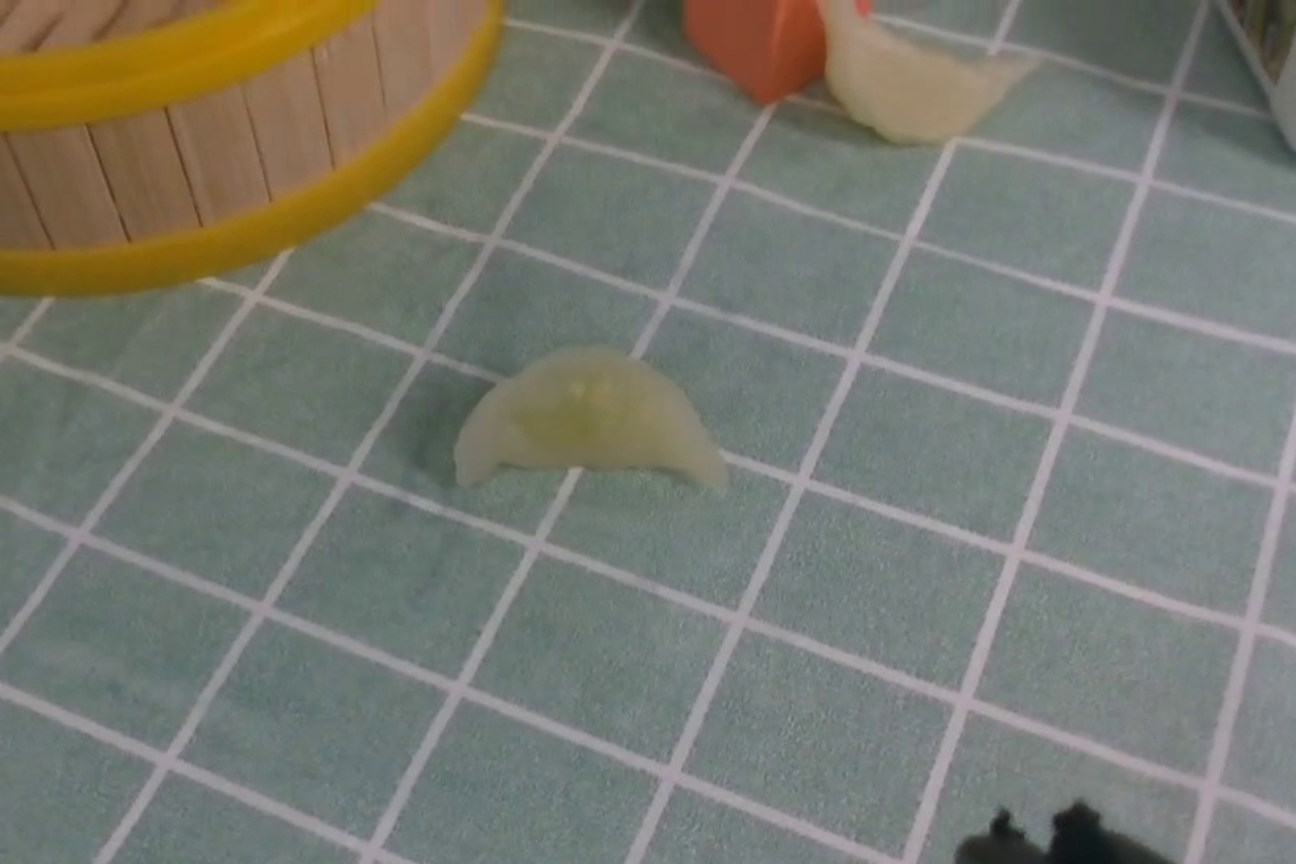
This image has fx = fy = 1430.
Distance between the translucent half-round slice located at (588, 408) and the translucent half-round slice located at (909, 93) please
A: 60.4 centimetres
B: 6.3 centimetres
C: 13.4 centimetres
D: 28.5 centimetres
C
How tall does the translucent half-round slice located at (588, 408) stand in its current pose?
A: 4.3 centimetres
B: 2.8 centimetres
B
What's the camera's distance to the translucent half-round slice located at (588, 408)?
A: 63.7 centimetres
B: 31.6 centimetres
B
